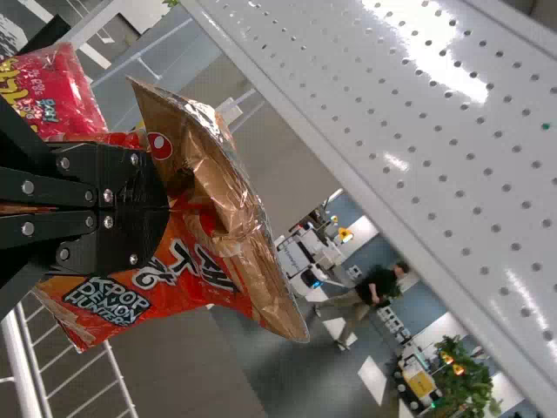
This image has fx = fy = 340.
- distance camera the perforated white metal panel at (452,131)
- Looks like 26cm.
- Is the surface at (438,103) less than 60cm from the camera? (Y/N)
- Y
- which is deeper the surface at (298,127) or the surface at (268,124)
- The surface at (268,124) is further away.
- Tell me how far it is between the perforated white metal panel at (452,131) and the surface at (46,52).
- About 45cm.
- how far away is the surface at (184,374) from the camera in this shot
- It's roughly 79cm from the lens.
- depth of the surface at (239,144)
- The camera is 152cm from the surface at (239,144).
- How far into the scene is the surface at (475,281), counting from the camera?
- 22cm from the camera.
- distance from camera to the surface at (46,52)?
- The depth is 41cm.
